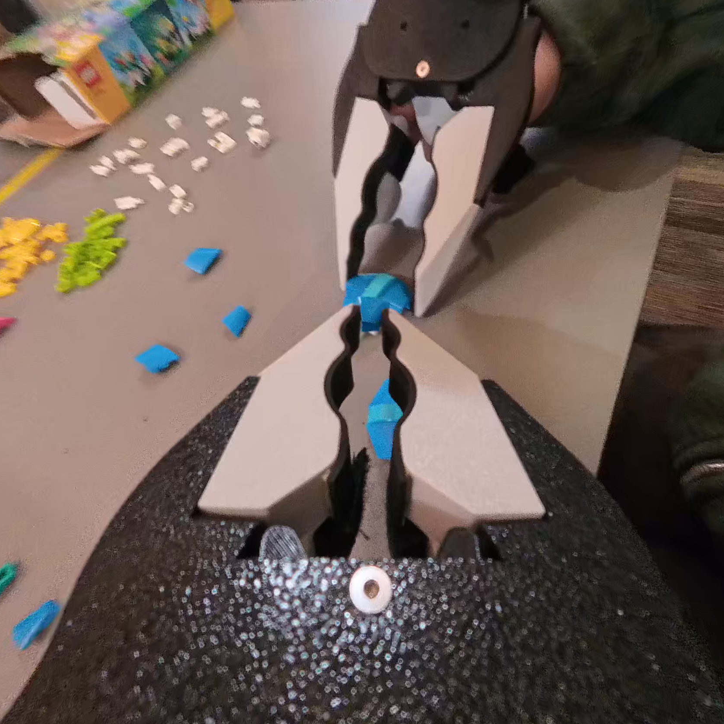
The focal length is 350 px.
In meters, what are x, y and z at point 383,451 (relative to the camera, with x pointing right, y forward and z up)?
(0.011, 0.168, -0.042)

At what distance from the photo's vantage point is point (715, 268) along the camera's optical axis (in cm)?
86.4

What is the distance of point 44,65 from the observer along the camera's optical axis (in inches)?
16.45

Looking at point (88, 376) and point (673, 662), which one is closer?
point (673, 662)

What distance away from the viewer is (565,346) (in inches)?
7.01

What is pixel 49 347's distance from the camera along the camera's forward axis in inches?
10.17

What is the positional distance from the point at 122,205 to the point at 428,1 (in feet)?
0.972

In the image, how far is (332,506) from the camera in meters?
0.076

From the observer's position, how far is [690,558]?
0.211 meters

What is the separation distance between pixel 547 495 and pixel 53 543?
24.3 cm

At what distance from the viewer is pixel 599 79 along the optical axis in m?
0.191

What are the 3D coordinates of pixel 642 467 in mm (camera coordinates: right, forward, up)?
(202, 253, -75)

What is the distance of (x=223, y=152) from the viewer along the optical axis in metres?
0.323

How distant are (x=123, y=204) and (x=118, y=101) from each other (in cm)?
19.3

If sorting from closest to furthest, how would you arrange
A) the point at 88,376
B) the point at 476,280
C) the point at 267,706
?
the point at 267,706, the point at 476,280, the point at 88,376

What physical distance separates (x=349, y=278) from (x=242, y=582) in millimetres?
180

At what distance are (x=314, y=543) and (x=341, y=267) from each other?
0.148 meters

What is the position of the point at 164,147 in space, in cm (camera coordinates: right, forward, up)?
(-20.0, 34.9, 21.9)

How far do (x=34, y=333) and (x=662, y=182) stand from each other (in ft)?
1.463

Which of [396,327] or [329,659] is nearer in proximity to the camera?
[329,659]

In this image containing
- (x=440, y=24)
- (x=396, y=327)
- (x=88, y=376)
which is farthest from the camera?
(x=88, y=376)

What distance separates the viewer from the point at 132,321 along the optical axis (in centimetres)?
25.2

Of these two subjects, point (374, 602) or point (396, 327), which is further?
point (396, 327)
